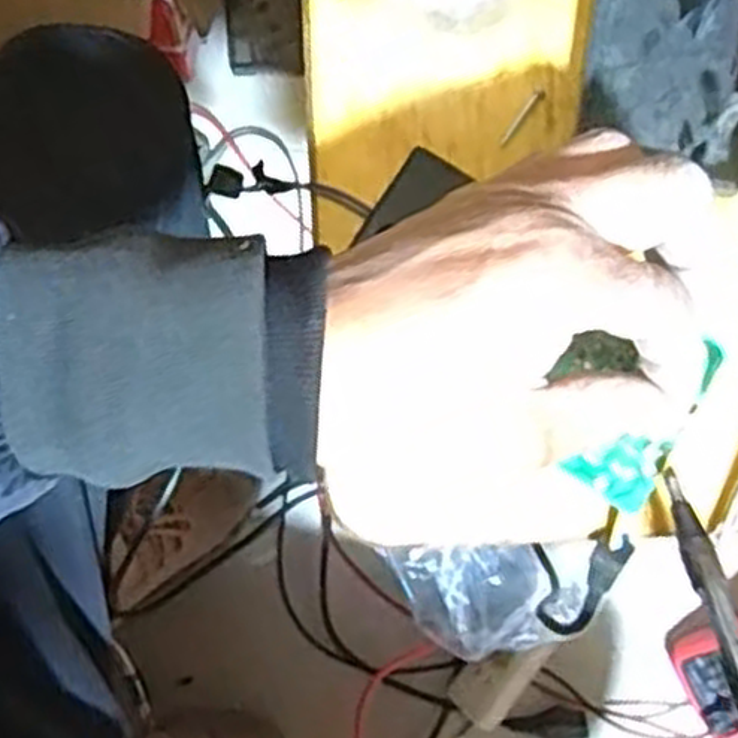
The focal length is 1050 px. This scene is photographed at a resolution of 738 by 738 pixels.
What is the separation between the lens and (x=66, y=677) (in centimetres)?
48.7

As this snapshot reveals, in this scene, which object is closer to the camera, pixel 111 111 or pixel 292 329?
pixel 292 329

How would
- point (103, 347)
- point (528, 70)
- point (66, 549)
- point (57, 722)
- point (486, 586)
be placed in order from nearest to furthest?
point (103, 347) < point (528, 70) < point (57, 722) < point (66, 549) < point (486, 586)

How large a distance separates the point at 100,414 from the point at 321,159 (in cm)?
16.0

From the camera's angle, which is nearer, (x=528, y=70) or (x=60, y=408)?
(x=60, y=408)

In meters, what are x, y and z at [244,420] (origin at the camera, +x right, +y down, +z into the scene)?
(-0.033, 0.013, 0.277)

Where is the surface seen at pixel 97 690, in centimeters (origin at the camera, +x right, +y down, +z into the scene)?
(-12.6, 14.8, 50.2)

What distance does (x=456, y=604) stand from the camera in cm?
79.7

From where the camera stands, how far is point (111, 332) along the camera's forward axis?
26.8cm

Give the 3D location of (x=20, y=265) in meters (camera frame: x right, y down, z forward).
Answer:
(-0.094, -0.028, 0.280)

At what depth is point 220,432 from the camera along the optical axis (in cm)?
27.9

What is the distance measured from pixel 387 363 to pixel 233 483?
23.96 inches

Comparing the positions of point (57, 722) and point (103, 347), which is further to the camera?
point (57, 722)

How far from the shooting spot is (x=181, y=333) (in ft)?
0.89

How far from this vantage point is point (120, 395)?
0.883 ft

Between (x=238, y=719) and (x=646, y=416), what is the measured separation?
65.8cm

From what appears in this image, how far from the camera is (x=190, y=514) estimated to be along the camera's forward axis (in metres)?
0.85

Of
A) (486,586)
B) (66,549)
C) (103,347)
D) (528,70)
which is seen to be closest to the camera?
(103,347)

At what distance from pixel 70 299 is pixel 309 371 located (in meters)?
0.07

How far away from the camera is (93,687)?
0.50 meters

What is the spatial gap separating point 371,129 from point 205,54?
1.932 ft

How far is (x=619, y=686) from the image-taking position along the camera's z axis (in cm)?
92.1

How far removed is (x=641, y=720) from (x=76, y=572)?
1.850 ft
